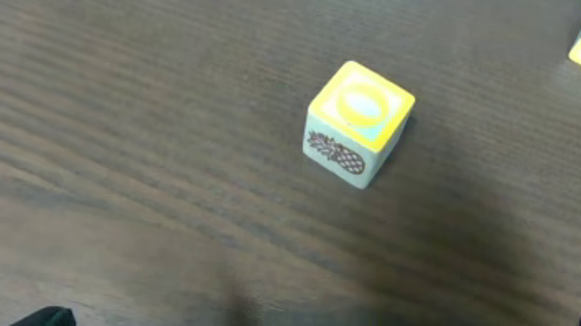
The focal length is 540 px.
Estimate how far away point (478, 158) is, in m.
0.22
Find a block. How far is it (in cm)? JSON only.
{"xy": [361, 106], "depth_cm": 19.2}
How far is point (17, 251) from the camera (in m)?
0.18
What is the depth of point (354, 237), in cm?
19.9
